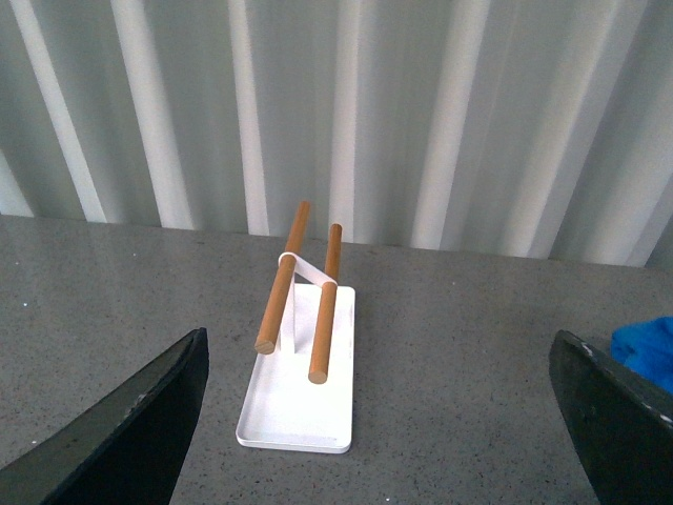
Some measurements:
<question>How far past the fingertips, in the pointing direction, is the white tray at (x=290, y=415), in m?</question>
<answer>About 0.204 m.</answer>
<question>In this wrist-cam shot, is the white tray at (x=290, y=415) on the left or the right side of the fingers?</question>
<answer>Left.</answer>
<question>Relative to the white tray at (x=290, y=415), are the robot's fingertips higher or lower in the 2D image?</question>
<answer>Higher.</answer>
